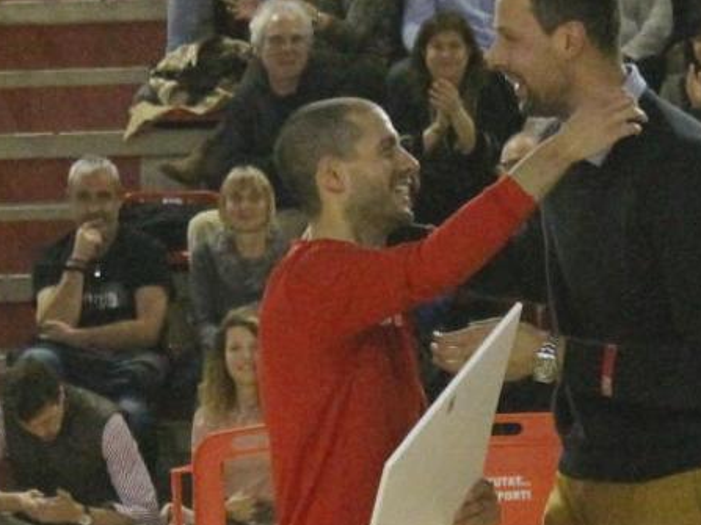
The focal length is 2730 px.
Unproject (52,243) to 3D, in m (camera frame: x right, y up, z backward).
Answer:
(-1.24, 0.08, -11.43)

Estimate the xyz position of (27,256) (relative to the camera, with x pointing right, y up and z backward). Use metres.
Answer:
(-1.43, 0.03, -12.15)

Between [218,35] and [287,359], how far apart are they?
713 cm

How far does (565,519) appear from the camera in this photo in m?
5.27

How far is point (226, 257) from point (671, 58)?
2.03 metres

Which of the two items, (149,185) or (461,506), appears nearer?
(461,506)

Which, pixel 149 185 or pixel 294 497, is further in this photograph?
pixel 149 185

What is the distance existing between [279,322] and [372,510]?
0.40 metres

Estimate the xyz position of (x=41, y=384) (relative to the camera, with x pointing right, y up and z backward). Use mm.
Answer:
(-1111, -440, -9869)

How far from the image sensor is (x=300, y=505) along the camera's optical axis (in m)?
5.23

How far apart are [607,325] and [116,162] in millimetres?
7176

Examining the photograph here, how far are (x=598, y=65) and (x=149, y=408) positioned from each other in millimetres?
5658

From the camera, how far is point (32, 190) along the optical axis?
12405 mm

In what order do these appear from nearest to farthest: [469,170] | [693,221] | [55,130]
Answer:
[693,221]
[469,170]
[55,130]

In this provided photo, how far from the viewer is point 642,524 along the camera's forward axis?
16.7 ft

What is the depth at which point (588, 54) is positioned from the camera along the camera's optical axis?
519 centimetres

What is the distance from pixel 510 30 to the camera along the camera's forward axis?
522 centimetres

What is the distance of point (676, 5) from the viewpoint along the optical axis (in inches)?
462

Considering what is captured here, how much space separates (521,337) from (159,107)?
678 cm

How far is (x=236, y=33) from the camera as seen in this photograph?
1241 centimetres

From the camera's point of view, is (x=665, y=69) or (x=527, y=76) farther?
(x=665, y=69)

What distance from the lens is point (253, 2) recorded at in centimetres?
1202

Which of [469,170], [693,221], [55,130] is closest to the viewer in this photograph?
[693,221]
